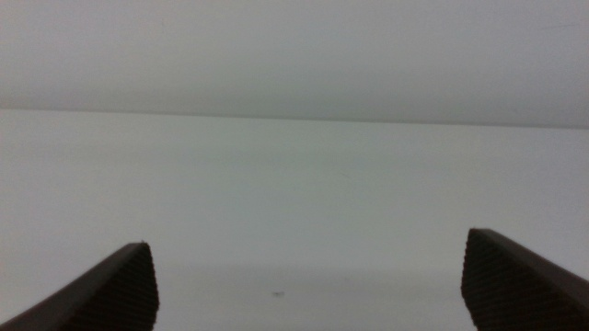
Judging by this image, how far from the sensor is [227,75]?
2.002ft

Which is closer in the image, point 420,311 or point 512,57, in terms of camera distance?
point 420,311

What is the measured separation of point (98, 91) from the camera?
634 mm

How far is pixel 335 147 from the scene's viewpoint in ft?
1.747

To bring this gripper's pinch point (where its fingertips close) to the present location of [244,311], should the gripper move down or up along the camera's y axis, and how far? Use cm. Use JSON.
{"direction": "down", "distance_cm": 7.9}

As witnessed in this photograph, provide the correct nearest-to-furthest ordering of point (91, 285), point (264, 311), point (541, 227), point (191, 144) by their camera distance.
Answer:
point (91, 285)
point (264, 311)
point (541, 227)
point (191, 144)

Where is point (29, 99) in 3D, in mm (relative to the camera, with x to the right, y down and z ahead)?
(-399, -105, 647)

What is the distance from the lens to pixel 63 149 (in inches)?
20.65

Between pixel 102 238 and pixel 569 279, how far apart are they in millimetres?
382

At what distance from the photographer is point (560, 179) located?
48.0 cm

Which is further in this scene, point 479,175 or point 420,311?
point 479,175

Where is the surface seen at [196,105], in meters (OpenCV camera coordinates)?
(-0.140, -0.096, 0.638)

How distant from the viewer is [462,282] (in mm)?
120

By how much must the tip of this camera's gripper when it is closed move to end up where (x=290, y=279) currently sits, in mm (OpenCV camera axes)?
(-5, 62, 233)

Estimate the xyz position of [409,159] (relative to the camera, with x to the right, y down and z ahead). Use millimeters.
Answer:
(148, -10, 509)

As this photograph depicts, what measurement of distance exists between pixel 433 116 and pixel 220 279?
427 millimetres

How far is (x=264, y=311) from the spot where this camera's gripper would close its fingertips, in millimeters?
222

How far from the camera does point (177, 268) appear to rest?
0.357 metres

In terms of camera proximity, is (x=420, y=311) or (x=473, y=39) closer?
(x=420, y=311)

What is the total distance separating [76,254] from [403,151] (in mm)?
380

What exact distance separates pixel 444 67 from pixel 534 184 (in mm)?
205

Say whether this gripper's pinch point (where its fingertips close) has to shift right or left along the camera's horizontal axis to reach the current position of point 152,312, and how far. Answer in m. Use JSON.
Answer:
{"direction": "left", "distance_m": 0.046}

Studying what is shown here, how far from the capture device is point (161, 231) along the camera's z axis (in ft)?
1.312

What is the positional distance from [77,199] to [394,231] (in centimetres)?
32.5

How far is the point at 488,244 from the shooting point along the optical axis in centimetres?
10.5

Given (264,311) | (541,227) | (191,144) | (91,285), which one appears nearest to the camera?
(91,285)

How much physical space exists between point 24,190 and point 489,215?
0.486m
